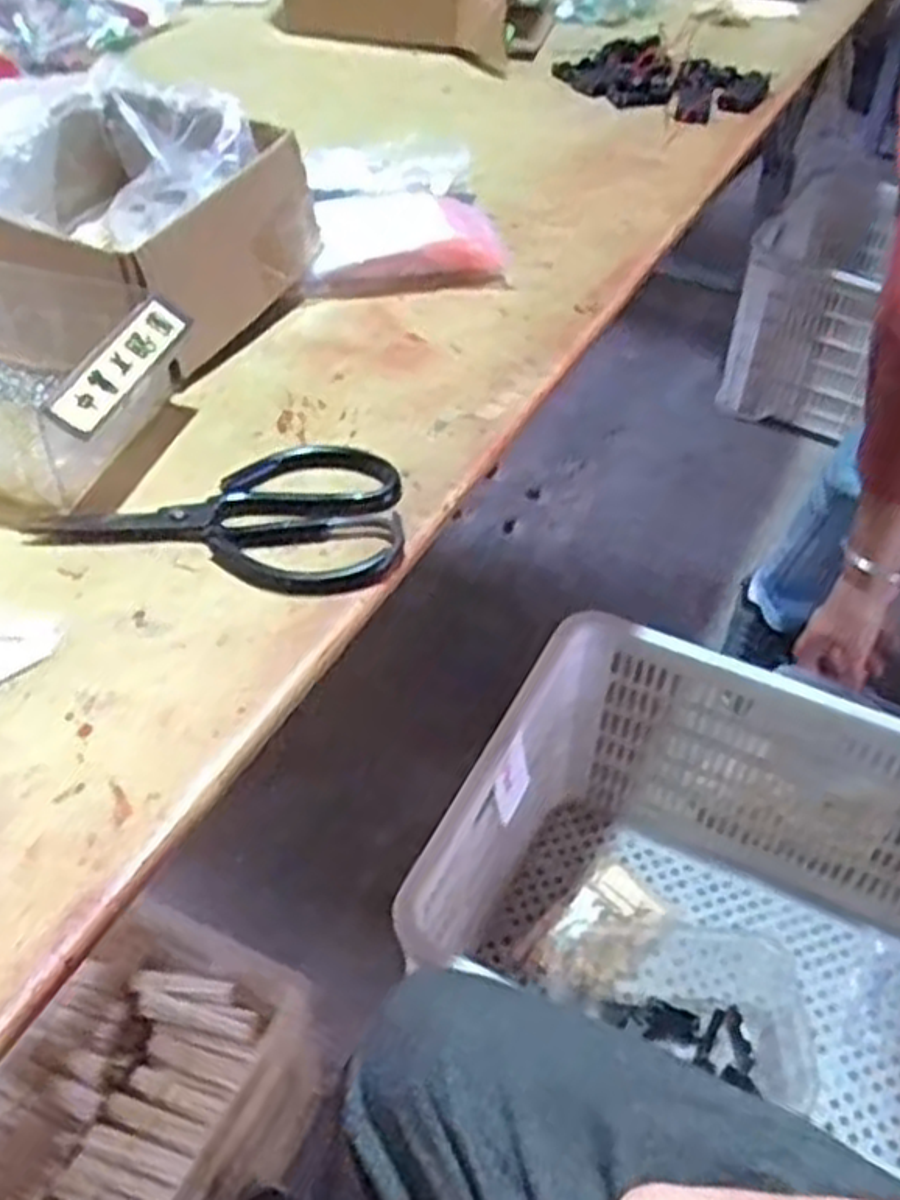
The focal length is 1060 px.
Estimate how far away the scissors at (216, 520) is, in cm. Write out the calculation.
Opposite edges: (26, 527), (403, 527)
Actual size parallel to the image plane: about 19.9 cm
Size in pixels = 403 - 26 = 377 px
Depth = focal length * actual size / size in pixels = 1060 * 19.9 / 377 = 56.0 cm
